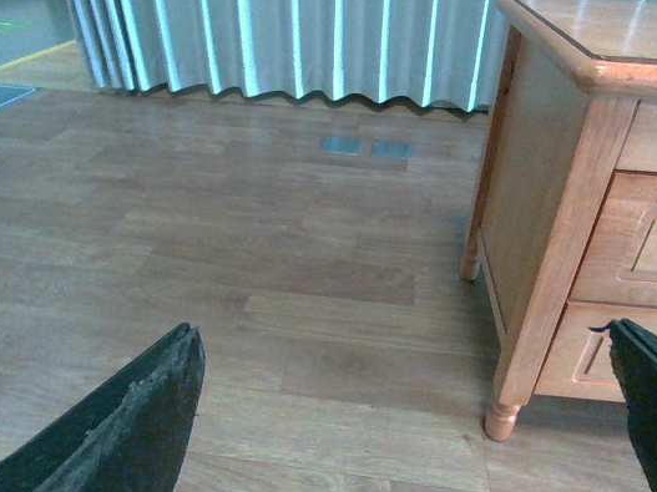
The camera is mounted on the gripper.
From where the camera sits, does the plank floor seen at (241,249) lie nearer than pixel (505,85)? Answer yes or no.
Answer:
no
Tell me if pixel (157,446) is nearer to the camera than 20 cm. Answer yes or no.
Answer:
yes
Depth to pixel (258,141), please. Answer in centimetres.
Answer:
152.5 cm
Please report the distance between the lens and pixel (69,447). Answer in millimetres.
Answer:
66 mm
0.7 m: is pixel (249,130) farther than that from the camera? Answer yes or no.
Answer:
yes
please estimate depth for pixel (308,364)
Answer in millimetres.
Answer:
791 mm
